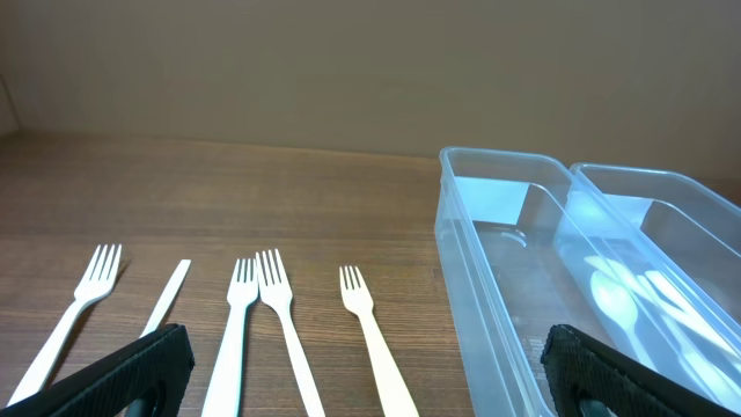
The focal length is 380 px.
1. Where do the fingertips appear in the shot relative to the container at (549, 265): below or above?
Below.
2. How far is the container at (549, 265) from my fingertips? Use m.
0.367 m.
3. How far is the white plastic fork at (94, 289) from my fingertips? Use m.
0.333 m.
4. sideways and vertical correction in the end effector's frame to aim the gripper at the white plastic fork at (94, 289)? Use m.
Left: 0.240 m / down: 0.132 m.
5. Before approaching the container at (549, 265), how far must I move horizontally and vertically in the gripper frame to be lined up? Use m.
Right: 0.193 m / down: 0.161 m.
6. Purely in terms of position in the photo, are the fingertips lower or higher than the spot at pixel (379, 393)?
Higher.
